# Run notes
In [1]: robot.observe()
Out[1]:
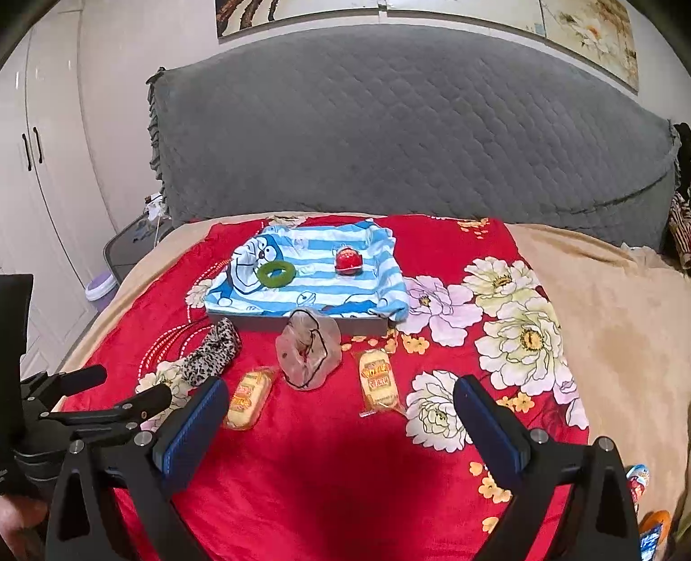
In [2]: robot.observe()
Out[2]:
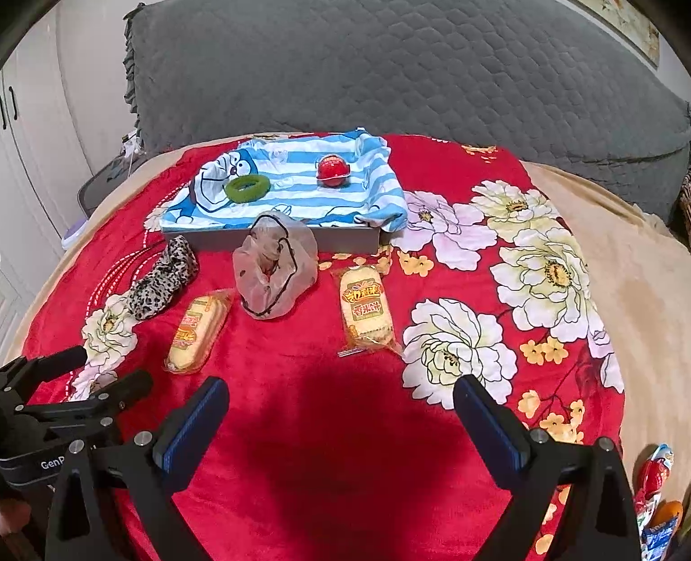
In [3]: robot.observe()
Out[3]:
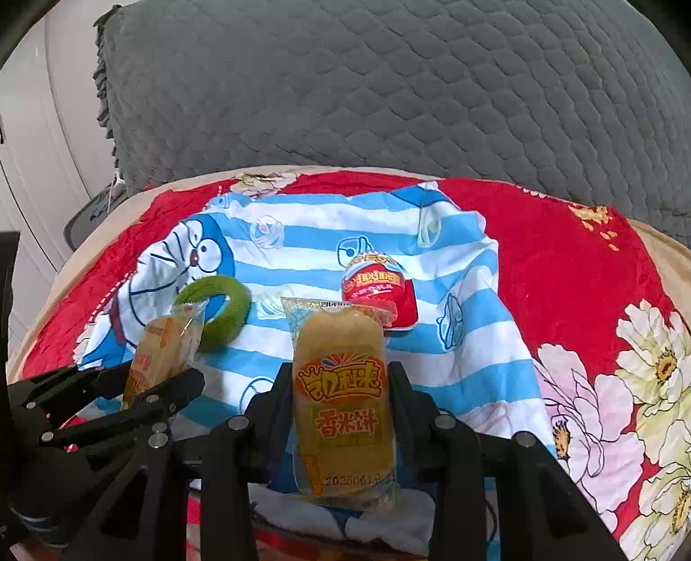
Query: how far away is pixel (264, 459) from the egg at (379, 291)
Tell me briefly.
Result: ~0.124 meters
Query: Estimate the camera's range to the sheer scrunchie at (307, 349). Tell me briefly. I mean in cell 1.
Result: 0.353 meters, roughly.
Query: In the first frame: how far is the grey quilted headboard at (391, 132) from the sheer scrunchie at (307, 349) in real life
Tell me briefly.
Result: Best guess: 0.613 meters.
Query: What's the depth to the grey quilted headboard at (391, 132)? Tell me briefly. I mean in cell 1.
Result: Estimated at 0.670 meters.
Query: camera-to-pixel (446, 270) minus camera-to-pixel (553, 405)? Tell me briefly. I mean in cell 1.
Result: by 0.256 meters
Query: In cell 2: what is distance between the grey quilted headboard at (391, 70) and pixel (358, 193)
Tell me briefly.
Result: About 0.416 meters.
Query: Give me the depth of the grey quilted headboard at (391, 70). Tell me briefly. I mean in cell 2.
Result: Estimated at 0.525 meters.
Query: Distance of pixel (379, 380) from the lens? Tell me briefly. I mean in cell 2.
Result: About 0.210 meters.
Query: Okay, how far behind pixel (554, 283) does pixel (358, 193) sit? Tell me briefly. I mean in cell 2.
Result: 0.155 meters.
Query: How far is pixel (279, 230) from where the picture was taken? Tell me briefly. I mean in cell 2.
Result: About 0.274 meters.
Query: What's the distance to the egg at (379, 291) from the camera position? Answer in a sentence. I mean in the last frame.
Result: It's roughly 0.170 meters from the lens.
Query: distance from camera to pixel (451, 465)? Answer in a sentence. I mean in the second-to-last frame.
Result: That's 0.155 meters.
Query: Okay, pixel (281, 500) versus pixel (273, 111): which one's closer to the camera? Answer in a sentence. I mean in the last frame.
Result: Pixel (281, 500) is in front.
